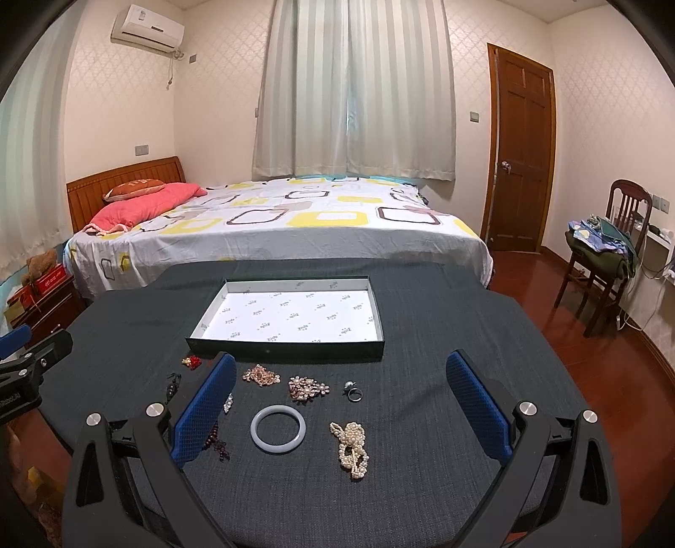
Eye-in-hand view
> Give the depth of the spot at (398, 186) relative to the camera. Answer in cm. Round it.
176
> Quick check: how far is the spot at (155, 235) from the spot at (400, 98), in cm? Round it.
190
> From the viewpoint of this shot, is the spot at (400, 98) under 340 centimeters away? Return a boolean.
True
